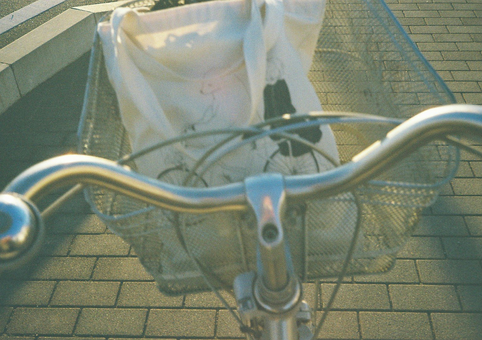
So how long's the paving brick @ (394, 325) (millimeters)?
198 mm
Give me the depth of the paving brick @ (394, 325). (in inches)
82.7 in
